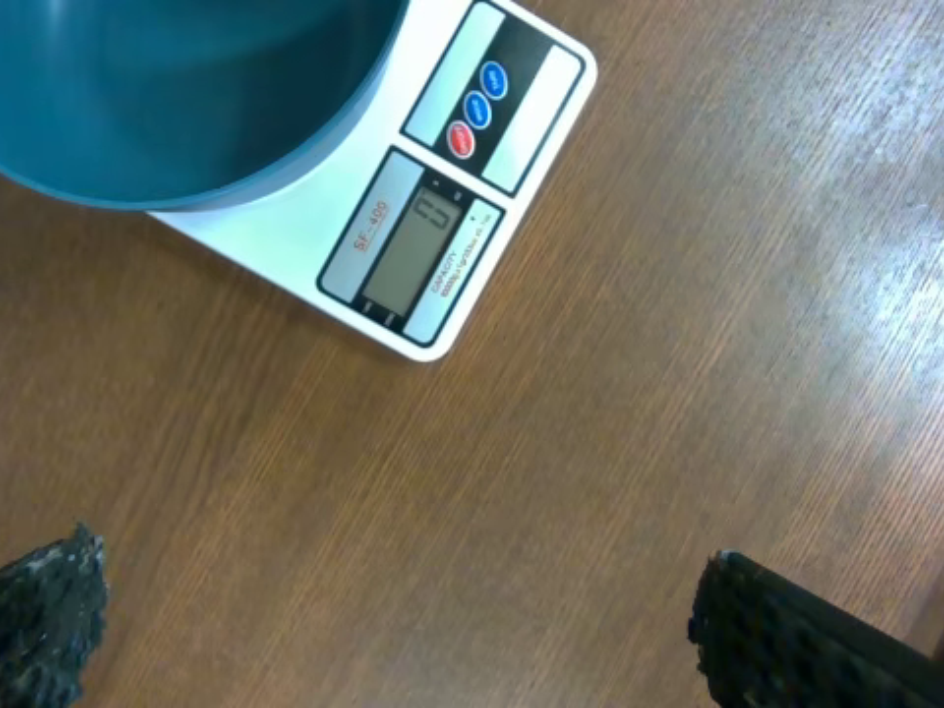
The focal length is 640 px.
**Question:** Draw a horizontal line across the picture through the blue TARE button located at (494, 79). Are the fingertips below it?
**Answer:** yes

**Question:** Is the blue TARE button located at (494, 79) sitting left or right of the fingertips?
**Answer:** right

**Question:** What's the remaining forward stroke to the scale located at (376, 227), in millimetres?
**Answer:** 193 millimetres

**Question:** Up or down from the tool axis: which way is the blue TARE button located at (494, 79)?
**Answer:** up

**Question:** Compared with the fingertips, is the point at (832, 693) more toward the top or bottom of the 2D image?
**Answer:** bottom

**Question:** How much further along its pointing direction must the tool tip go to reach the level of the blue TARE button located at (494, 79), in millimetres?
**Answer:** 222 millimetres

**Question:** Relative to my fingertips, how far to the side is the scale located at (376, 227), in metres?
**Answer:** 0.014 metres left

